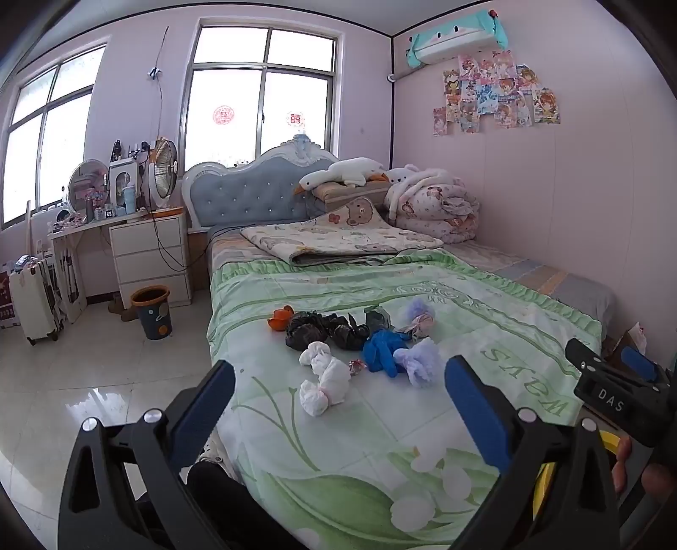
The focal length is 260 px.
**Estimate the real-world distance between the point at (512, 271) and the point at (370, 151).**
Just about 199.8 centimeters.

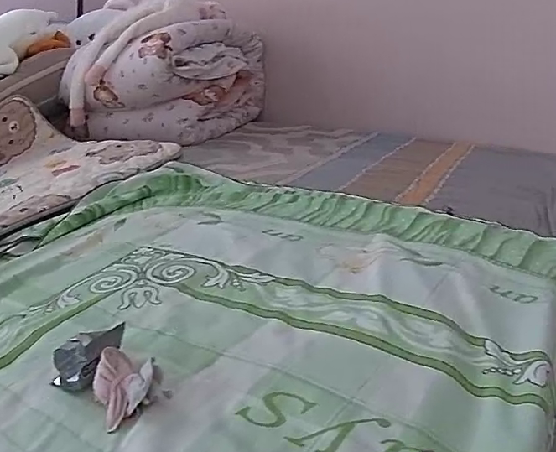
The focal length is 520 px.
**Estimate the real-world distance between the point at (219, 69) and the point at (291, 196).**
Just about 84.0 centimeters.

